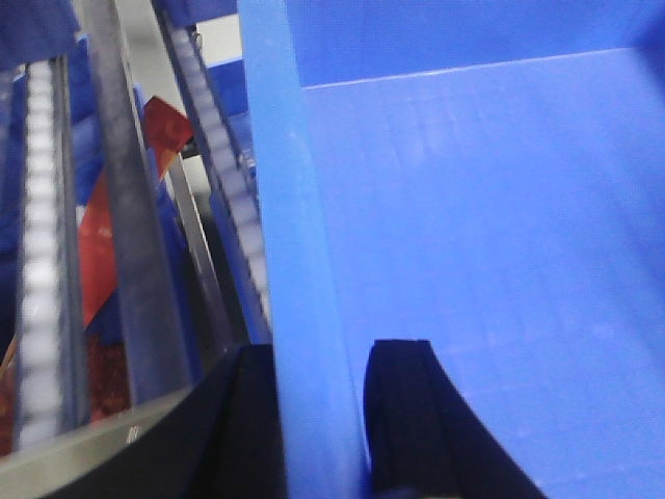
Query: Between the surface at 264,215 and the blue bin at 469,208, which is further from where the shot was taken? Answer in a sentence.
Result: It would be the blue bin at 469,208.
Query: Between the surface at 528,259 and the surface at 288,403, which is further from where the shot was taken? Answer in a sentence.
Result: It would be the surface at 528,259.
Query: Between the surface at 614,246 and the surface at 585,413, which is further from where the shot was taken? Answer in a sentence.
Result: It would be the surface at 614,246.
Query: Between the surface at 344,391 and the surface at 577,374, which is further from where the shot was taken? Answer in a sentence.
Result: It would be the surface at 577,374.
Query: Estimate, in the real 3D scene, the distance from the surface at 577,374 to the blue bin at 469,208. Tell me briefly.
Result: 10.1 cm
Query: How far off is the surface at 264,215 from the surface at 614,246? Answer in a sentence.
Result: My estimate is 25.1 cm.
